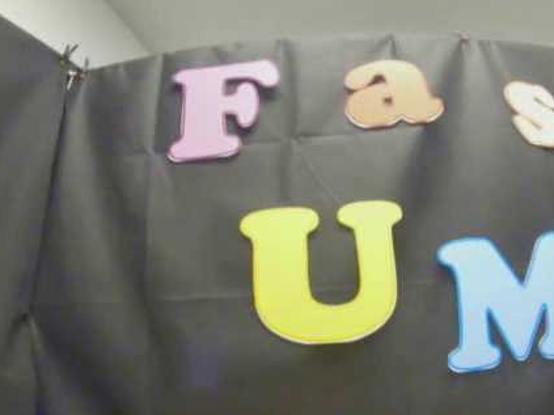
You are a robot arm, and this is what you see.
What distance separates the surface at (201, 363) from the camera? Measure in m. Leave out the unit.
0.805

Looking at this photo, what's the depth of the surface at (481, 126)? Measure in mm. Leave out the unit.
1021

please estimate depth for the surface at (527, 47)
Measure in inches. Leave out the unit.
46.5

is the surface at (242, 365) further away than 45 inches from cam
no

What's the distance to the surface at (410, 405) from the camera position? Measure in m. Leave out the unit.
0.725

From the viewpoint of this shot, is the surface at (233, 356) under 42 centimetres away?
no

